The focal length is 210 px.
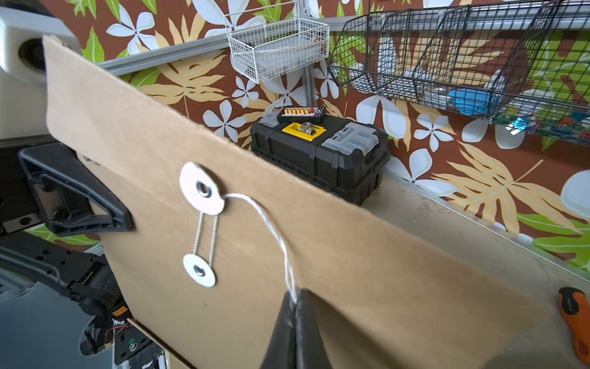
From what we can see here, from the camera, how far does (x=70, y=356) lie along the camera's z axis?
16.53 inches

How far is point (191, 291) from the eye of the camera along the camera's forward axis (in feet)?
0.469

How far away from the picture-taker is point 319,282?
0.283 feet

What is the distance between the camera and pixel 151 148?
0.321 feet

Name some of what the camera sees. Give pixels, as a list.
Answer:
- white string [265, 220]

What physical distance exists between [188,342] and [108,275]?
0.329 meters

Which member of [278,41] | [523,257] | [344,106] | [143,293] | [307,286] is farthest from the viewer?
[344,106]

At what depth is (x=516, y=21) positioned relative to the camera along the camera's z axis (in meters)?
0.326

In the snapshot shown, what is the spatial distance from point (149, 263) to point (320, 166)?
414mm

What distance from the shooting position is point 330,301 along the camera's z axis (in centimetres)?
8.7

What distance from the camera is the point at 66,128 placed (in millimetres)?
119

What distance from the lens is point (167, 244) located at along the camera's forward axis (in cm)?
12.9

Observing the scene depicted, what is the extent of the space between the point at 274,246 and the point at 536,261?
0.618 meters

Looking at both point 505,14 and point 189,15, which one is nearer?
point 505,14

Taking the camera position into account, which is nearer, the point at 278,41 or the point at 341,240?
the point at 341,240

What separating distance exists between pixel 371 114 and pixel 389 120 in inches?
2.58

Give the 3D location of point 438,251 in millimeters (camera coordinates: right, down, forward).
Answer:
(43, 19, 62)

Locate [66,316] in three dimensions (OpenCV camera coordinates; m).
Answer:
(-0.528, 0.287, 0.481)
